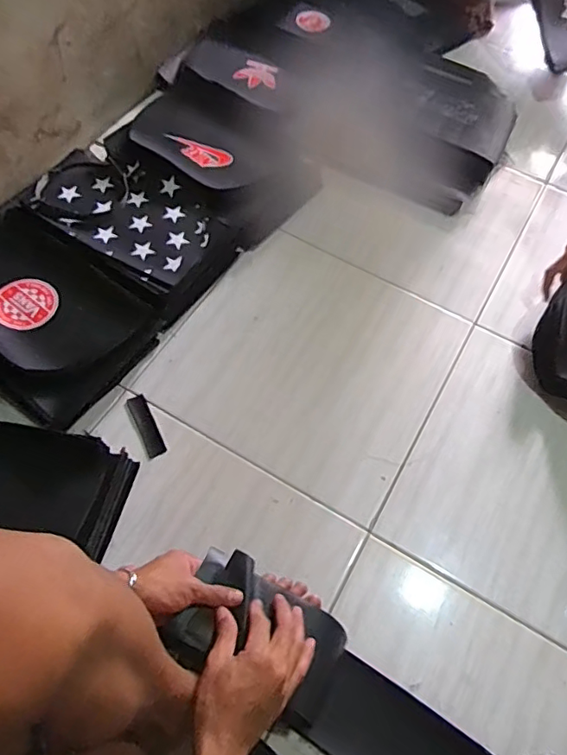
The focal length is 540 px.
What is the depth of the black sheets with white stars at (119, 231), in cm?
91.7
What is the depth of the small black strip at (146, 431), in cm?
77.5
